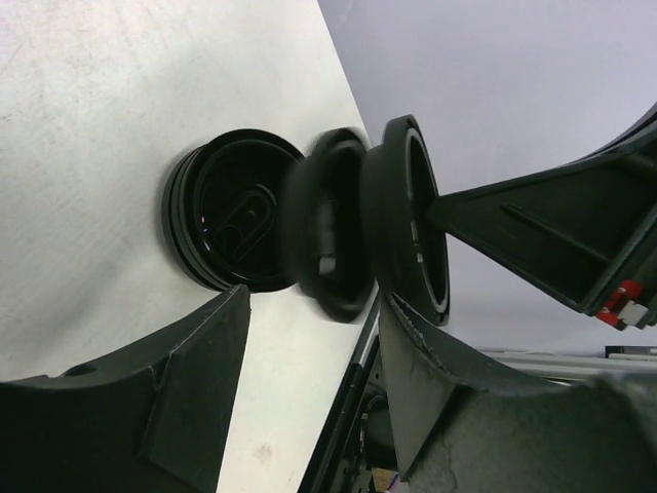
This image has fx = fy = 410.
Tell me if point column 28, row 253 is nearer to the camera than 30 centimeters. Yes
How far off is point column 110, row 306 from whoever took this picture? Relative to the camera, point column 110, row 306 sits at a depth of 19.4 centimeters.
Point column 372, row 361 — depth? Looking through the camera, point column 372, row 361 is about 41.6 centimeters away.
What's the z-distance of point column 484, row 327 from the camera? The distance between the lens and point column 484, row 327 is 67.3 centimeters.
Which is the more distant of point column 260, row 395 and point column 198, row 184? Between point column 260, row 395 and point column 198, row 184, the greater distance from the camera belongs to point column 260, row 395.
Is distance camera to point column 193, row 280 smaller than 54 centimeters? Yes
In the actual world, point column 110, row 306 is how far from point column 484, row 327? The actual distance between point column 110, row 306 and point column 484, row 327 is close to 61.2 centimeters.
